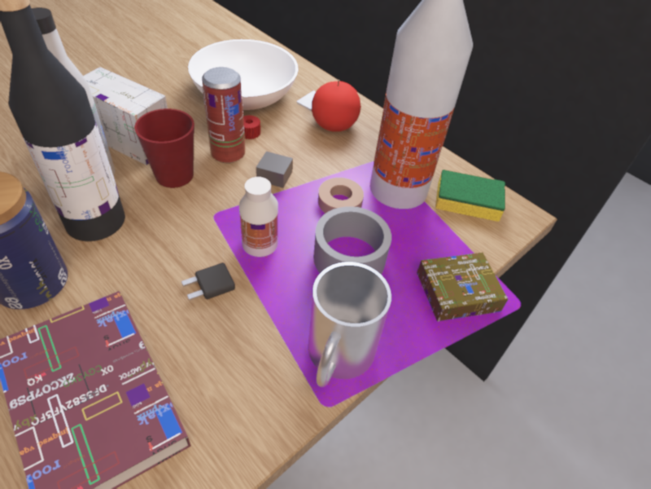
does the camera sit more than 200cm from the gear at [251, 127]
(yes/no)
No.
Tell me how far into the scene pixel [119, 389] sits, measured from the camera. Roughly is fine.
50cm.
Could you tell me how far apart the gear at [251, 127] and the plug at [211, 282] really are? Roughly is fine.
30cm.
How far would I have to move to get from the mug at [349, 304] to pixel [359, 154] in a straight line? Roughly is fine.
32cm.
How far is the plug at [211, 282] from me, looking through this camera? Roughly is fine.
60cm.
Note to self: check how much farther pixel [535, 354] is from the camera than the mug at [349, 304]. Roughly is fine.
99cm.
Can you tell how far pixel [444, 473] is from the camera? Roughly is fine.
130cm.
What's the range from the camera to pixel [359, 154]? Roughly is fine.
81cm.
